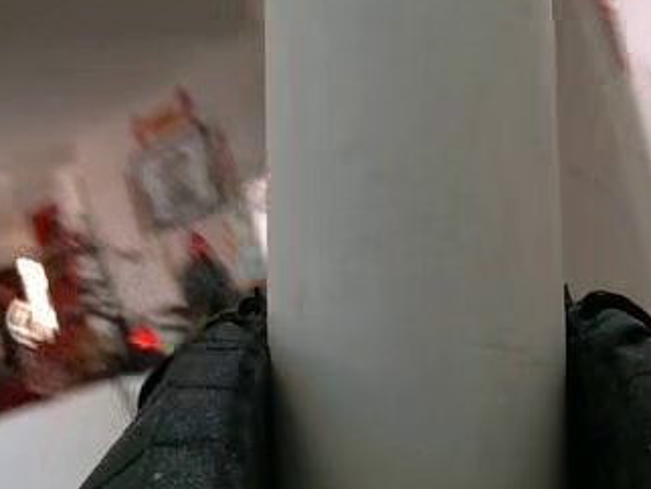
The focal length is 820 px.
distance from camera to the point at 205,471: 7 cm
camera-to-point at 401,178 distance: 8 cm
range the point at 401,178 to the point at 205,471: 3 cm
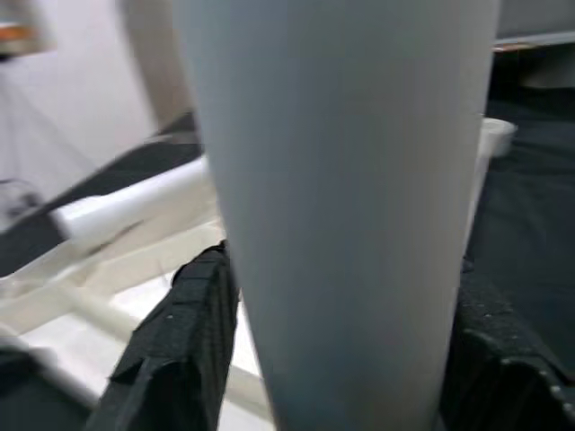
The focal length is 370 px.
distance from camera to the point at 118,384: 6 cm
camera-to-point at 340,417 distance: 6 cm
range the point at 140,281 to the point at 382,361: 31 cm
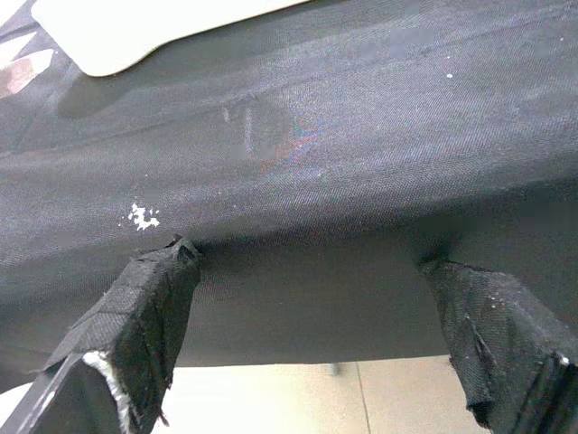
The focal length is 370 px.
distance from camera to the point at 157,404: 7 cm
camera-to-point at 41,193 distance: 13 cm
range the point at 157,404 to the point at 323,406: 71 cm
